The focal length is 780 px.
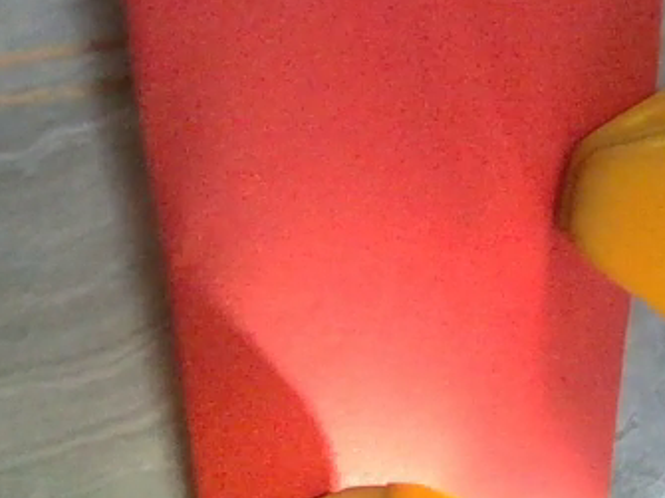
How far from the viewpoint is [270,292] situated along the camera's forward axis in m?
0.076

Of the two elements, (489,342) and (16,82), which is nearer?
(16,82)

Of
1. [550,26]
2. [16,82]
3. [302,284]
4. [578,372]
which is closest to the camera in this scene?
[16,82]

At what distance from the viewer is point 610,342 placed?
141mm

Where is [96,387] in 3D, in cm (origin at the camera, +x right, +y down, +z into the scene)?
(-2.0, 1.2, 6.7)

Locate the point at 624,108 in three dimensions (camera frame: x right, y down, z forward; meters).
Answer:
(0.046, -0.022, 0.120)

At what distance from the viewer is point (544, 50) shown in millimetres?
100

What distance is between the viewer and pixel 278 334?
78 millimetres

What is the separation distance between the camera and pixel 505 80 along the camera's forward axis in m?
0.096

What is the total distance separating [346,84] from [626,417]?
12.1cm

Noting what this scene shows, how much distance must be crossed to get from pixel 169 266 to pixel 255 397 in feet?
0.060

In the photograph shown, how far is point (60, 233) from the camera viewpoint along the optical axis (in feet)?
0.198

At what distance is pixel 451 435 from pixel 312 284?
41 millimetres

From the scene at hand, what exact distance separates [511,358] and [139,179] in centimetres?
7.0

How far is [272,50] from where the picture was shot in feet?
0.224

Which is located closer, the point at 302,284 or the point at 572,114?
the point at 302,284

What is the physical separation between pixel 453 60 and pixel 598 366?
3.01 inches

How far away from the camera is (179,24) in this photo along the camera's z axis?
0.061m

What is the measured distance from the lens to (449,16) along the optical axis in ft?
0.276

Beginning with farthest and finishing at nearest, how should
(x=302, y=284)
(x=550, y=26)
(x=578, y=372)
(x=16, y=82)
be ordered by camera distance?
1. (x=578, y=372)
2. (x=550, y=26)
3. (x=302, y=284)
4. (x=16, y=82)

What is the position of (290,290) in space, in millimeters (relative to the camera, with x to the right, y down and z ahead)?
(-4, 4, 78)

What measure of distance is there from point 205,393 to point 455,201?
39mm

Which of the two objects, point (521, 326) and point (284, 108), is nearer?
point (284, 108)
